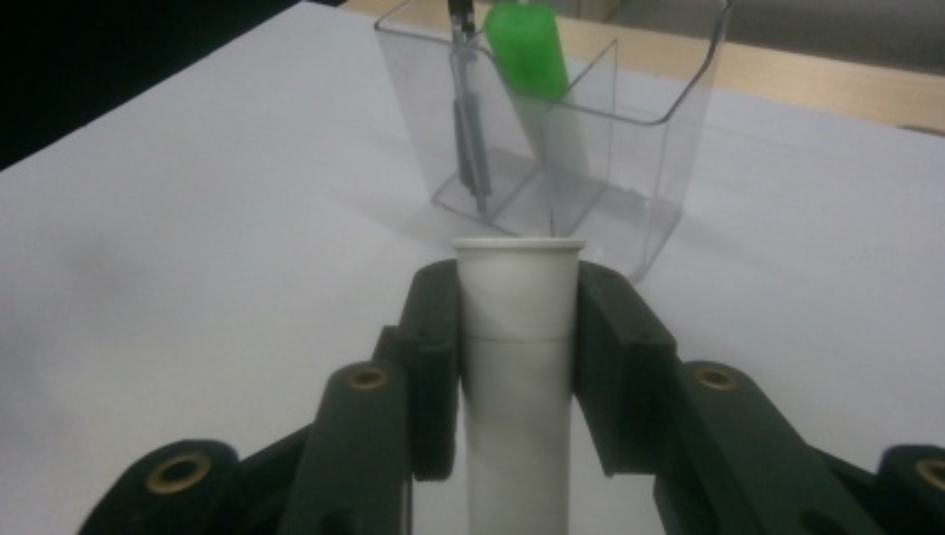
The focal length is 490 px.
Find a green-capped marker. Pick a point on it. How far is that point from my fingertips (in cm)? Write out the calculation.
Where the fingertips would meet: pixel (510, 296), depth ~ 11.2 cm
Green-capped marker: pixel (529, 54), depth ~ 16.8 cm
Ahead = object depth - fingertip depth = 16.8 - 11.2 = 5.6 cm
Right of the fingertips ~ 1.1 cm
Down from the fingertips ~ -8.0 cm
Distance = sqrt(ahead**2 + right**2 + down**2) = sqrt(5.6**2 + 1.1**2 + (-8.0)**2) = 9.8 cm
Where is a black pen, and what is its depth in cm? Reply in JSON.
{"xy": [469, 123], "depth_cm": 21.1}
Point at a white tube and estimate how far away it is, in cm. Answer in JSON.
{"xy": [518, 335], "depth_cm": 7.7}
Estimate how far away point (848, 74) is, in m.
0.332
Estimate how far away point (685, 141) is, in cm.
19.0
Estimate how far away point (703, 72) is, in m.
0.169
